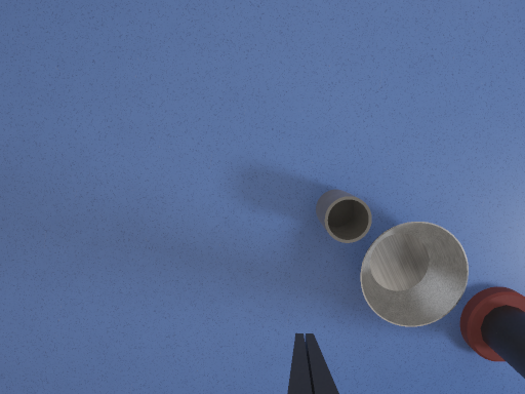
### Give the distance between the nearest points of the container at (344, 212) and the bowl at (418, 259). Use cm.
1.7 cm

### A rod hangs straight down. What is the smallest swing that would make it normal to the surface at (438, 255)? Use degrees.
61°

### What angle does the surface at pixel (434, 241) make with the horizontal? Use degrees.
62°

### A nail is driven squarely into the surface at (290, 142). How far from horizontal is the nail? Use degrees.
90°

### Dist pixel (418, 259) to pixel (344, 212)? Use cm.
10.9 cm

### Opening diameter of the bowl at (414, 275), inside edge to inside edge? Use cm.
11.7 cm

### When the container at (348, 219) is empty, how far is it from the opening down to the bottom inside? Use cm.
5.9 cm

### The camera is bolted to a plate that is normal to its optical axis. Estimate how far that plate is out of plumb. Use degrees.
82°

